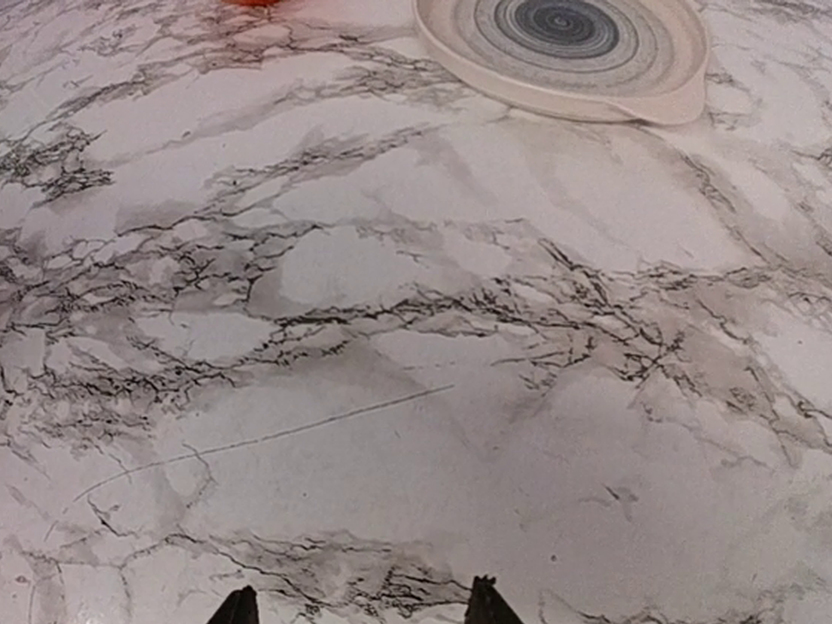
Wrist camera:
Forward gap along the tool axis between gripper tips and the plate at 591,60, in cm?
22.9 cm in the pointing direction.
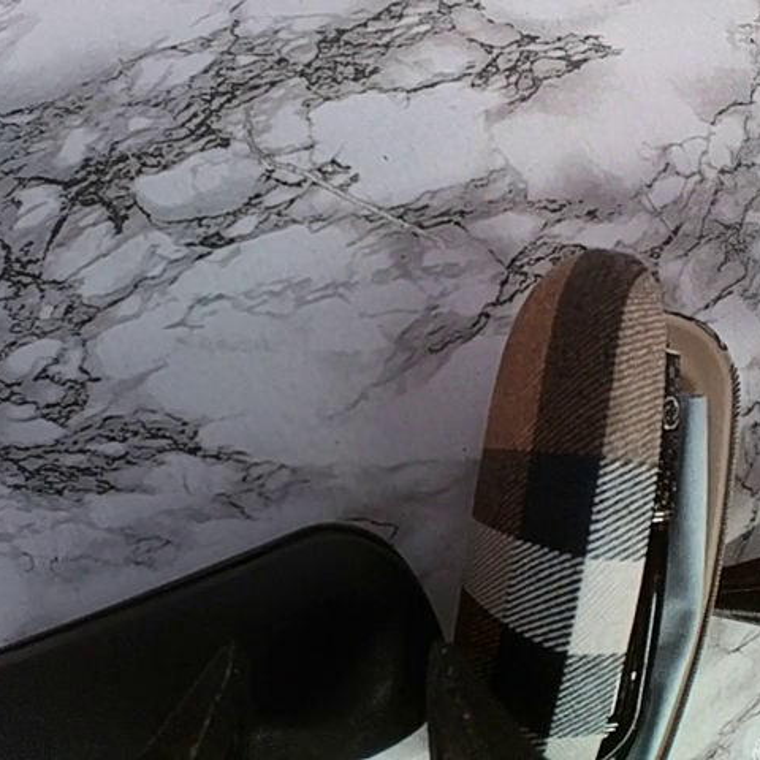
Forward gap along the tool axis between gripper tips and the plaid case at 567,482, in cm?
0.6 cm in the pointing direction.
